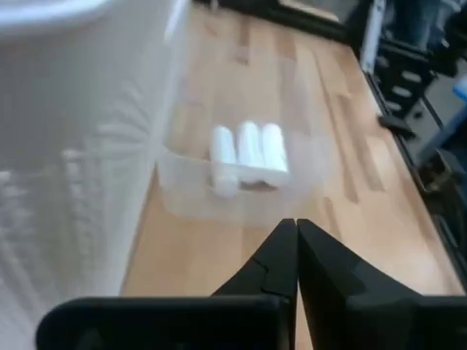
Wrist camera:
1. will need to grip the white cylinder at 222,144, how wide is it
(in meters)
About 0.025 meters, judging by the image.
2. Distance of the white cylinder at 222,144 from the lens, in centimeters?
I'd say 32.8 centimeters.
